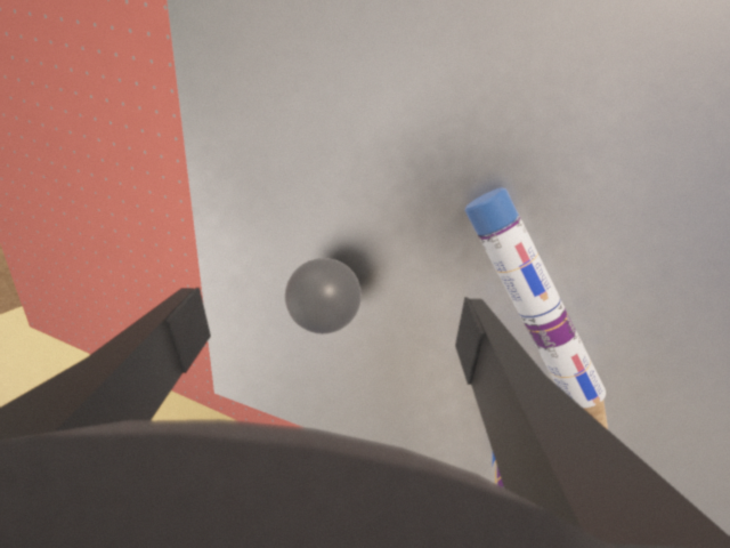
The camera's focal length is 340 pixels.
[INFO] the ball at [323, 296] to point [415, 425] straight line (inches): 4.7
[INFO] farther from viewpoint the ball at [323, 296] vs point [237, 215]: point [237, 215]
[INFO] point [435, 23] depth estimate (inches): 5.2
